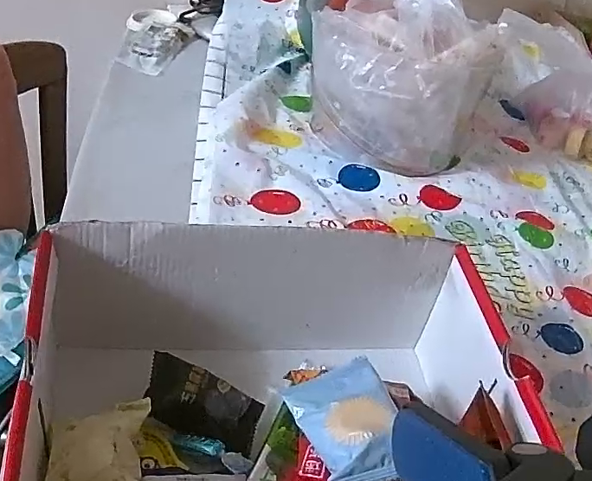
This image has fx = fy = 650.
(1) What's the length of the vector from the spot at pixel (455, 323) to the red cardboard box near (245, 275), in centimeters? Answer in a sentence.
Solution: From the spot at pixel (455, 323) to the red cardboard box near (245, 275) it is 15 cm.
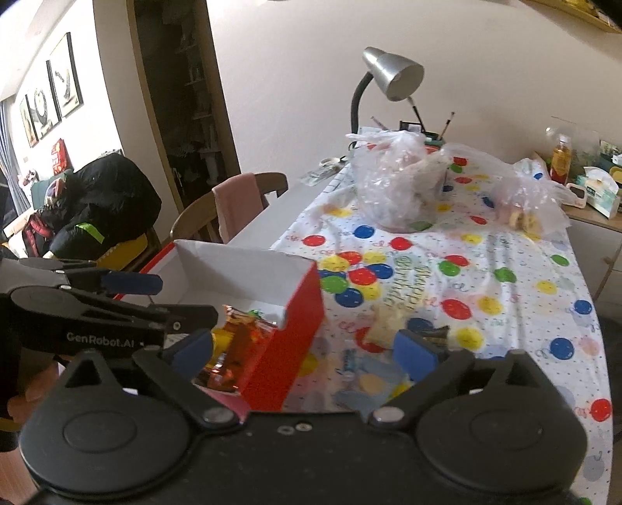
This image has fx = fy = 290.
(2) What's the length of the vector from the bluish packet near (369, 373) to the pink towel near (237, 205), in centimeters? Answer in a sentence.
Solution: From the bluish packet near (369, 373) to the pink towel near (237, 205) it is 70 cm.
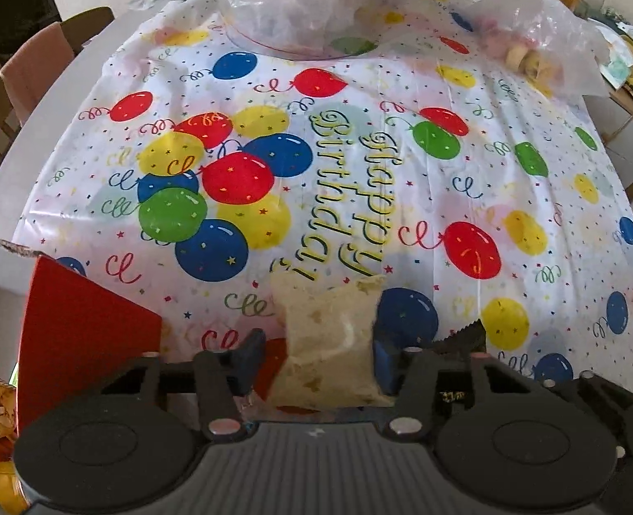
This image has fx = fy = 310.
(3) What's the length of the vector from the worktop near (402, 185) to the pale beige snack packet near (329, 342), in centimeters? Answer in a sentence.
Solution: From the worktop near (402, 185) to the pale beige snack packet near (329, 342) it is 13 cm.
